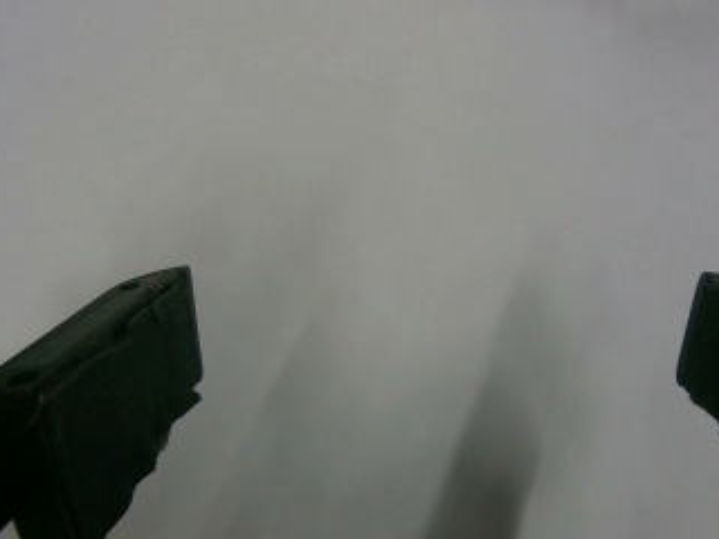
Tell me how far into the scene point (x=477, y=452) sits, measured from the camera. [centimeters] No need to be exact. 12cm
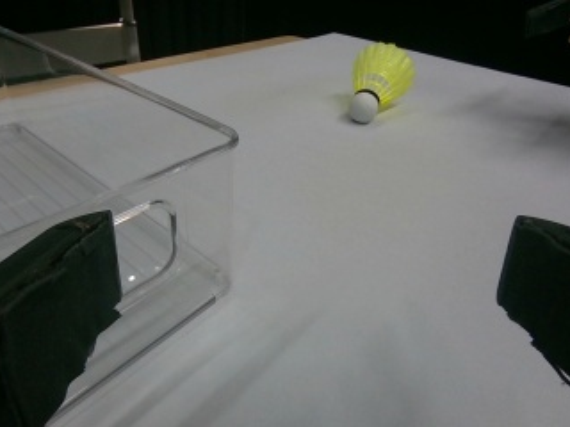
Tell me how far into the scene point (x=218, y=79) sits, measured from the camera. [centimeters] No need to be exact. 43cm
